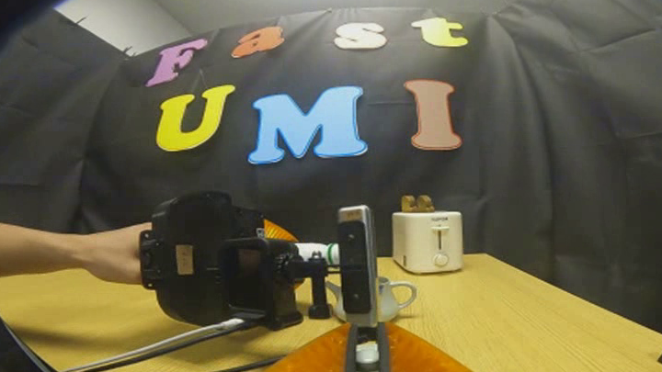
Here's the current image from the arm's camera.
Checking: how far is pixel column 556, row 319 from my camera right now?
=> approx. 22.3 cm
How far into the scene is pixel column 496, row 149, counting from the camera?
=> approx. 73.9 cm
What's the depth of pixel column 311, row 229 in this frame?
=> approx. 79.9 cm
